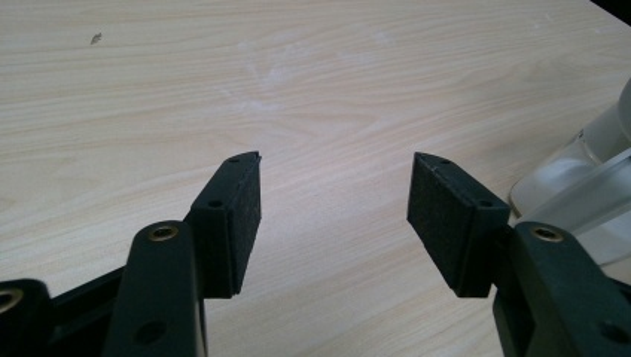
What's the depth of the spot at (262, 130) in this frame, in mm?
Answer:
232 mm.
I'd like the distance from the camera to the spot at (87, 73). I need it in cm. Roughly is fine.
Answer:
23 cm.
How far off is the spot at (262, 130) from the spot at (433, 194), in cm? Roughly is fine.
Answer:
16 cm.
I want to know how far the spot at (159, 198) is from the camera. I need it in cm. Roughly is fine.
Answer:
19 cm.
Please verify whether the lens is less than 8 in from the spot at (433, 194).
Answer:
Yes.
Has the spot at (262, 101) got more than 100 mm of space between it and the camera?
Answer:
Yes.
